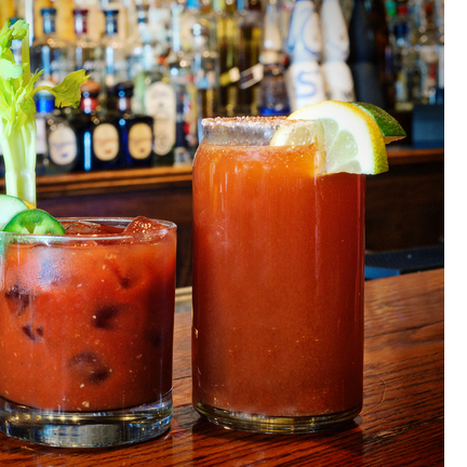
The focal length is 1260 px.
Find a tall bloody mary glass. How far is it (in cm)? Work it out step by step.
Location: (276, 279)
Endpoints: (265, 119), (284, 430)
Apparent size = √((284 − 265)² + (430 − 119)²) = 312 px
Actual size ≈ 13.3 cm
Depth = focal length × actual size ÷ apparent size = 1260 × 13.3 ÷ 312 = 53.7 cm
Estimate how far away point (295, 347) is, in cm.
53.4
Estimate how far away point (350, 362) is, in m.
0.543
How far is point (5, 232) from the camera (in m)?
0.531
